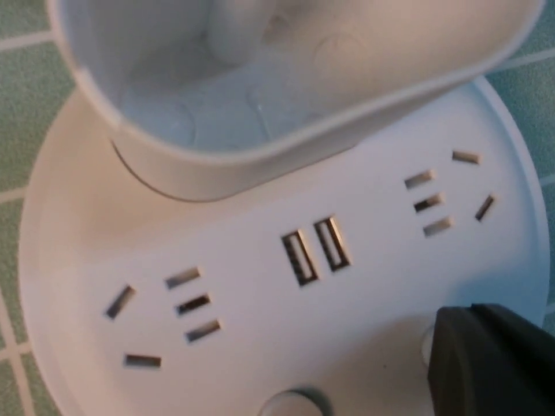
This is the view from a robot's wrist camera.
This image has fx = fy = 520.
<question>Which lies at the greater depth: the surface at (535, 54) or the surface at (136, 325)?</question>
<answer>The surface at (535, 54)</answer>
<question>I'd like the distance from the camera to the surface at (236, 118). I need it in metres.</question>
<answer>0.12 m</answer>
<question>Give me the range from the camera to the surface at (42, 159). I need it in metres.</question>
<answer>0.11 m</answer>
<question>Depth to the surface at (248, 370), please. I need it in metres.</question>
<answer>0.11 m</answer>
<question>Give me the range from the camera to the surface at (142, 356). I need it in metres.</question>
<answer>0.11 m</answer>
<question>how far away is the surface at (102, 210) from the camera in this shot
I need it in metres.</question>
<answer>0.11 m</answer>
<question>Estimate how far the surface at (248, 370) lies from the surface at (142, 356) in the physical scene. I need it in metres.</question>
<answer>0.02 m</answer>
